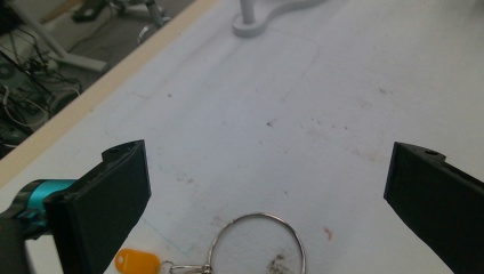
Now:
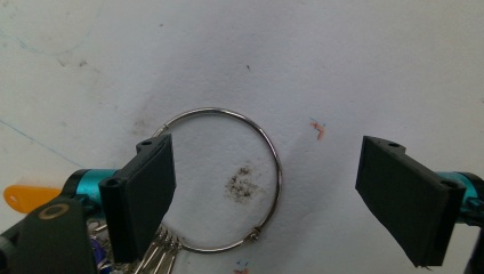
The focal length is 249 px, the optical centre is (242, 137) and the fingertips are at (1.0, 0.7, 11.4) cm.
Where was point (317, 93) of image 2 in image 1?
[327, 210]
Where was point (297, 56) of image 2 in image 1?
[314, 189]
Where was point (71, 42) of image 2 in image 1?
[187, 169]
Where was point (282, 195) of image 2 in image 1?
out of view
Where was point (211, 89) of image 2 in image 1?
[263, 202]
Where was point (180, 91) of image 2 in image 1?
[245, 202]
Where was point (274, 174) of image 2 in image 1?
[300, 261]
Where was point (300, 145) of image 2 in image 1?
[317, 242]
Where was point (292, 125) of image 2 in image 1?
[312, 229]
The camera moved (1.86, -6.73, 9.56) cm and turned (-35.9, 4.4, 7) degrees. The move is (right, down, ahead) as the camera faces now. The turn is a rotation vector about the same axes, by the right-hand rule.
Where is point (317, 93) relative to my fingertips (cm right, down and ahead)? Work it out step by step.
In image 1: (327, 210)
Lens distortion: small
Corrected for the turn = (327, 210) rotated by (35.9, -4.4, -7) degrees = (306, 39)
Shift in y = 39 - 93 = -54 px
Pixels from centre = 39 - 137 = -98 px
Depth = (focal length * move down - pixels from centre * move ahead) / shift = (249 * (-6.73) - (-98) * 9.56) / (-54) = (-1675.77 - (-936.88)) / (-54) = -738.89 / (-54) = 13.7 cm
Right of the camera = (x - centre x) * depth / focal length = (317 - 242) * 13.7 / 249 = 4.1 cm
Down from the camera = (y - centre y) * depth / focal length = (93 - 137) * 13.7 / 249 = -2.4 cm
From the fingertips = (right, down, depth) - fingertips = (4.1, -2.4, 13.7) - (1.0, 0.7, 11.4) = (3.1, -3.1, 2.3) cm
Between the fingers? no
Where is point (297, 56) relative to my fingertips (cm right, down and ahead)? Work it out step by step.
In image 1: (314, 189)
Lens distortion: small
Corrected for the turn = (314, 189) rotated by (35.9, -4.4, -7) degrees = (294, 17)
Shift in y = 17 - 56 = -39 px
Pixels from centre = 17 - 137 = -120 px
Depth = (focal length * move down - pixels from centre * move ahead) / shift = (249 * (-6.73) - (-120) * 9.56) / (-39) = (-1675.77 - (-1147.2)) / (-39) = -528.57 / (-39) = 13.6 cm
Right of the camera = (x - centre x) * depth / focal length = (297 - 242) * 13.6 / 249 = 3.0 cm
Down from the camera = (y - centre y) * depth / focal length = (56 - 137) * 13.6 / 249 = -4.4 cm
From the fingertips = (right, down, depth) - fingertips = (3.0, -4.4, 13.6) - (1.0, 0.7, 11.4) = (2.0, -5.1, 2.2) cm
Between the fingers? no
